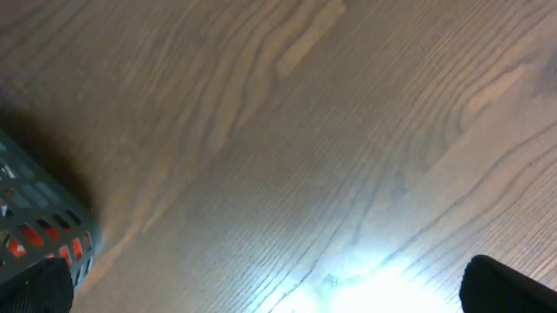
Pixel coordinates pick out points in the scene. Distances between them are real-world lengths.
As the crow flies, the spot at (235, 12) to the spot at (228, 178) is 17.4cm.
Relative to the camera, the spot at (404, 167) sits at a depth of 38.3cm.
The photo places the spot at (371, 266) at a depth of 39.4cm.
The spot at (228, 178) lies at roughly 38.3cm from the camera.
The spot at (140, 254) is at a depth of 39.1cm.
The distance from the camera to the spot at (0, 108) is 37.3cm.
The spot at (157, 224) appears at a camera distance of 38.7cm.
